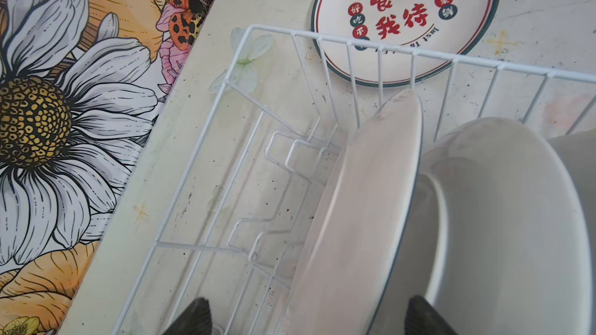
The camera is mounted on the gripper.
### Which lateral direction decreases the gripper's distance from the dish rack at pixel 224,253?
left

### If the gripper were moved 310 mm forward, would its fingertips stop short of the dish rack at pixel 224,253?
no

